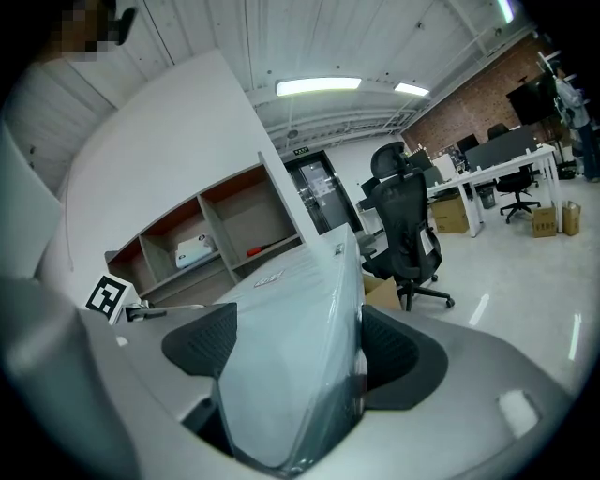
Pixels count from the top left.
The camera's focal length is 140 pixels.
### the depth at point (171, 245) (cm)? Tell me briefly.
I'd estimate 49.7 cm.

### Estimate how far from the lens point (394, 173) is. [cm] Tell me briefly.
Maybe 68.0 cm.

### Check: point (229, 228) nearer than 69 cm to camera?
yes

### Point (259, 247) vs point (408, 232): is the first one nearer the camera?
yes

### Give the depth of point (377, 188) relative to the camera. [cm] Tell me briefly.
About 67.9 cm.

